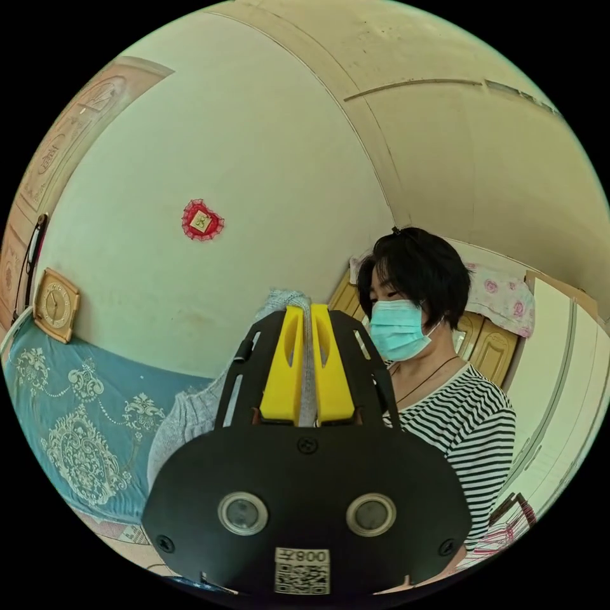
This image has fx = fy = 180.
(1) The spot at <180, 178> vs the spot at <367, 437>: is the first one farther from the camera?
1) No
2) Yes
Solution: 2)
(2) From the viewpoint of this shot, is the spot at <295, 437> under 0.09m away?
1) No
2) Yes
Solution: 2)
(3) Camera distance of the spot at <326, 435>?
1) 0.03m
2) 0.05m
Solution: 2)
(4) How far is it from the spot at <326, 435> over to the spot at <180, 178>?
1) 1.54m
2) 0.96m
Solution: 1)
